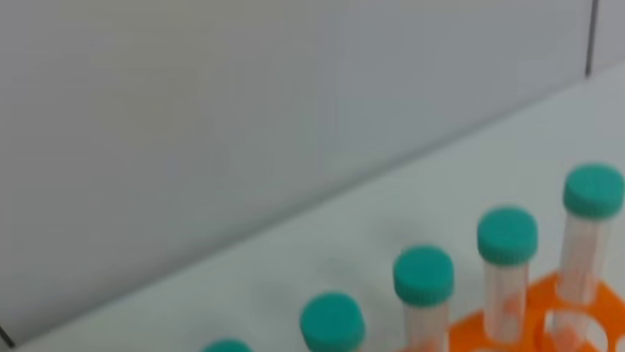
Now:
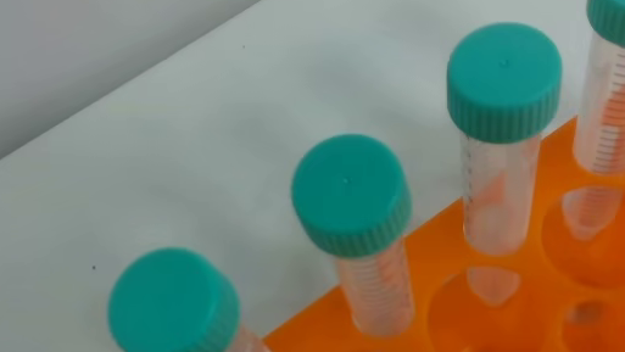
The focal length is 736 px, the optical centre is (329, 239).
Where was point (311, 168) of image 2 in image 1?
[313, 309]
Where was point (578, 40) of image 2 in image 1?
hidden
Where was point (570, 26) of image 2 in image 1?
hidden
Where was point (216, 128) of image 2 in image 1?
[248, 294]
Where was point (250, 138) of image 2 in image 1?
[272, 303]
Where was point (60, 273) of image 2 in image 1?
out of view
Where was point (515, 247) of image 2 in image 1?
out of view
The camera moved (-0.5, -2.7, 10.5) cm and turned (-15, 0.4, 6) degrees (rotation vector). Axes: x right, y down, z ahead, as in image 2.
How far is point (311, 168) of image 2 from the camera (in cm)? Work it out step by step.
Match in image 1: (313, 309)
Lens distortion: small
Without the rotation = (313, 309) rotated by (15, -0.4, -6) degrees = (305, 117)
Disparity in y = 117 - 168 = -51 px
Pixels from centre = 117 - 239 = -122 px
Depth = (focal length * move down - pixels from centre * move ahead) / disparity = (736 * (-2.7) - (-122) * 10.5) / (-51) = (-1987.2 - (-1281)) / (-51) = -706.2 / (-51) = 13.8 cm
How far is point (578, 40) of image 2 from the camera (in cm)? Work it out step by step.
Match in image 1: hidden, so can't triangulate
Estimated depth ≈ 28.3 cm
